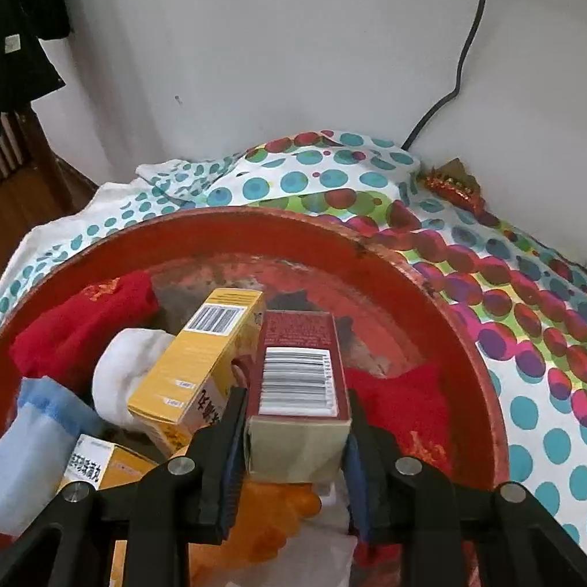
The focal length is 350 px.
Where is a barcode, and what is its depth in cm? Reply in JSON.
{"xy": [296, 376], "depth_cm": 10.5}
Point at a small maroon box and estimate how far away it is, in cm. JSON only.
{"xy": [299, 420], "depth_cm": 9.0}
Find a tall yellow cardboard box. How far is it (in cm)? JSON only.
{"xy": [181, 397], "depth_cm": 13.0}
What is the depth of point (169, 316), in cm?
23.7
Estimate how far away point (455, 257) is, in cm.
26.5
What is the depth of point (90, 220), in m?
0.543
